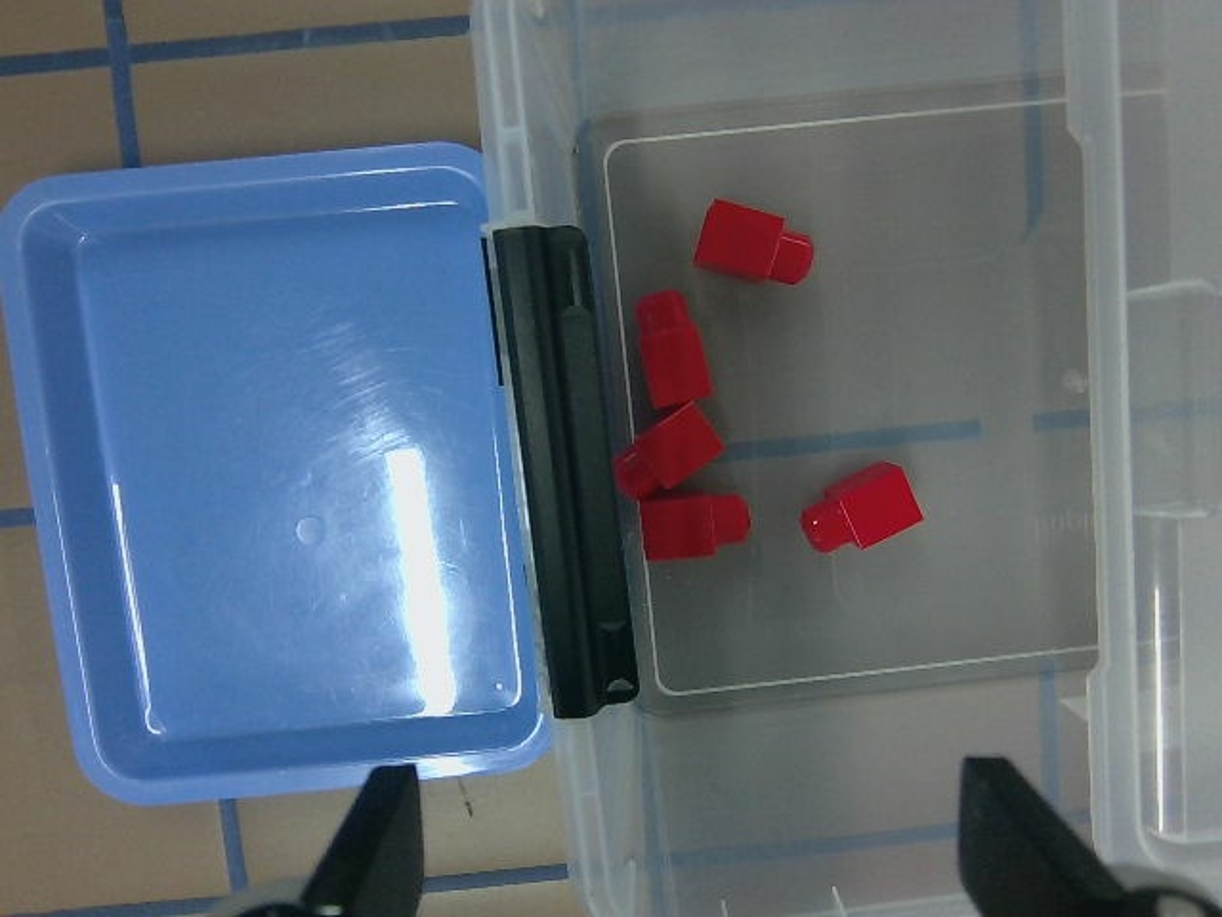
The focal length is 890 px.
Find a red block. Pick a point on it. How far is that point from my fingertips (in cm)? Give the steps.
Where the fingertips would meet: at (684, 779), depth ≈ 16.0 cm
Red block: at (867, 507), depth ≈ 46.3 cm
Forward = object depth - fingertip depth = 46.3 - 16.0 = 30.3 cm
Right of the fingertips ≈ 11.9 cm
Down from the fingertips ≈ -3.4 cm
Distance = √(forward² + right² + down²) = √(30.3² + 11.9² + (-3.4)²) = 32.7 cm
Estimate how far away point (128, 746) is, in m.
0.490
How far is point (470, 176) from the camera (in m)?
0.451
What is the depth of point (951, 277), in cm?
48.5
